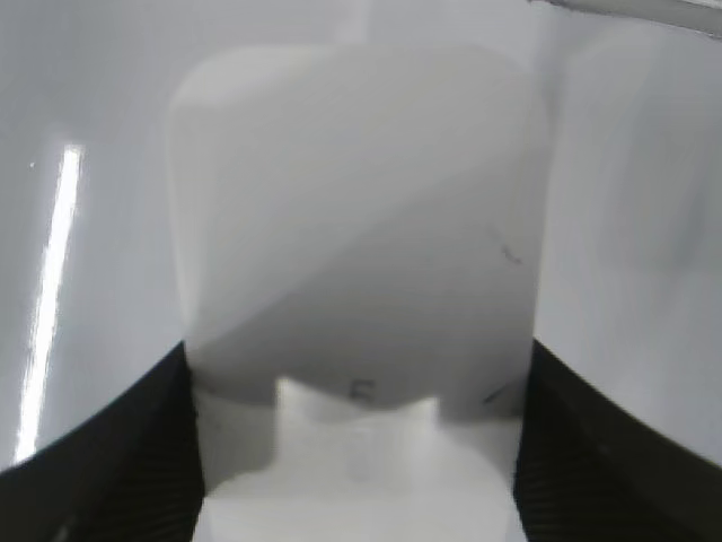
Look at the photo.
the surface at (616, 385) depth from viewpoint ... 23 centimeters.
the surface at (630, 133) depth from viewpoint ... 21 centimeters.
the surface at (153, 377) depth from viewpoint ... 10 centimeters.
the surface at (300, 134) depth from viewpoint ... 8 centimeters.
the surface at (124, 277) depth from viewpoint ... 24 centimeters.
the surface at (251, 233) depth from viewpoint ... 9 centimeters.
